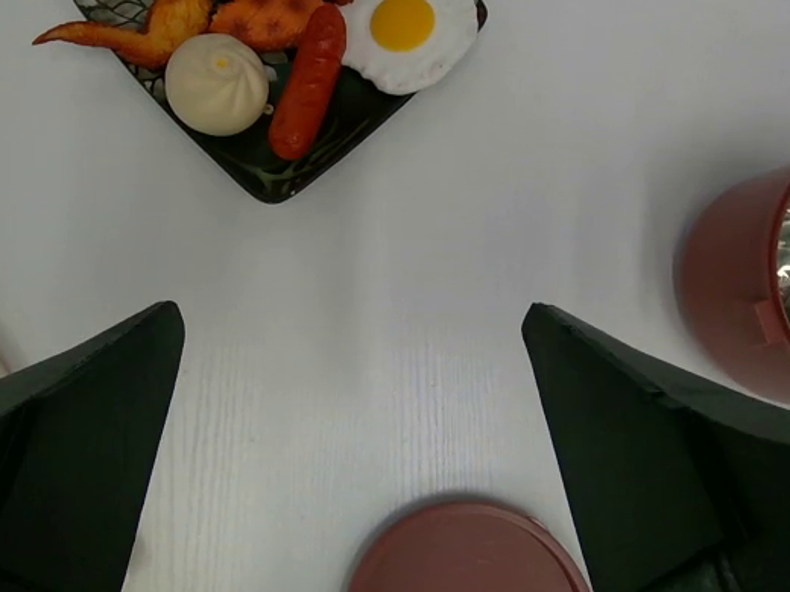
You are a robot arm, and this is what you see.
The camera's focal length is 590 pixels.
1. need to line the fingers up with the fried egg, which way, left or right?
Right.
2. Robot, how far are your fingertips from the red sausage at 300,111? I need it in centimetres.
21.8 cm.
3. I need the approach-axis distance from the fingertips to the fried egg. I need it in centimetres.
26.0 cm.
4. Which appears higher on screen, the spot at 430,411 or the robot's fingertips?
The robot's fingertips.
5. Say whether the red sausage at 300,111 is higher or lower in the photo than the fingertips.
Higher.
